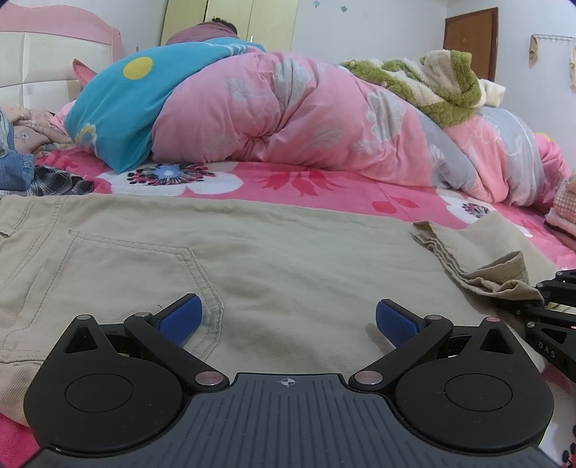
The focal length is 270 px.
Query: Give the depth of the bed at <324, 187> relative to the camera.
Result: ~16.6 inches
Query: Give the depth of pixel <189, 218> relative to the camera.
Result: ~8.8 inches
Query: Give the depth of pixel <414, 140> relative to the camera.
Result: ~18.5 inches
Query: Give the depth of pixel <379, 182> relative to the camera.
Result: ~19.7 inches
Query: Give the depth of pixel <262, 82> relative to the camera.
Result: ~16.0 inches
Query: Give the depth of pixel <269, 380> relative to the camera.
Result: ~2.4 inches
